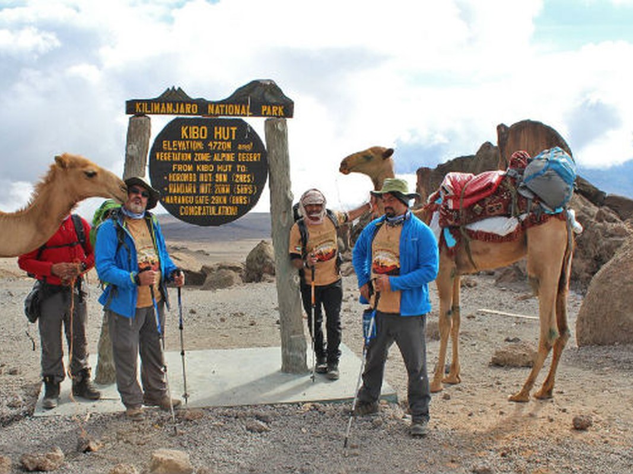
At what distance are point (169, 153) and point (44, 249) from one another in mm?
1646

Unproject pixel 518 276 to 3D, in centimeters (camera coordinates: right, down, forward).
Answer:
(486, 96, 1665)

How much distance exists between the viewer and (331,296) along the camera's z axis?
731cm

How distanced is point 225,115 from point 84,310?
2.50 metres

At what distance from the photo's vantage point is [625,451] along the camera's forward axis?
19.3 ft

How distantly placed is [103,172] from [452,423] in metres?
3.99

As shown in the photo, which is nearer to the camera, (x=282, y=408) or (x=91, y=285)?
(x=282, y=408)

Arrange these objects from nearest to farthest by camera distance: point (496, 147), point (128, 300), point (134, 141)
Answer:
point (128, 300) < point (134, 141) < point (496, 147)

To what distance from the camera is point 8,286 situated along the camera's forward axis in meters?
16.7

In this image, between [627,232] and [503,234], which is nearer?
[503,234]

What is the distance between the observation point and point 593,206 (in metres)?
17.6

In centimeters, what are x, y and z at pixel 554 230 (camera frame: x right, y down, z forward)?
(247, -7, 722)

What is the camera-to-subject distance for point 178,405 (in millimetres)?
6514

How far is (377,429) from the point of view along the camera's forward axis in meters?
6.17

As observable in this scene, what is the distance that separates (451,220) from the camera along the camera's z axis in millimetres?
7574

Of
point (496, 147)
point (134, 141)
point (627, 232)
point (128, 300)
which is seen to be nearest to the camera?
point (128, 300)

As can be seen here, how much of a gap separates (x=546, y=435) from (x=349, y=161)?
3524mm

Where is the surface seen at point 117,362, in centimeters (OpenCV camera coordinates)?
(-172, 109, 586)

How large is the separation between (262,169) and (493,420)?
3.48 meters

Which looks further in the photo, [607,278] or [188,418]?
[607,278]

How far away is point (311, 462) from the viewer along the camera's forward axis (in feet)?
17.9

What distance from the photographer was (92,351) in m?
9.81

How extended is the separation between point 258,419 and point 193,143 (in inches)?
117
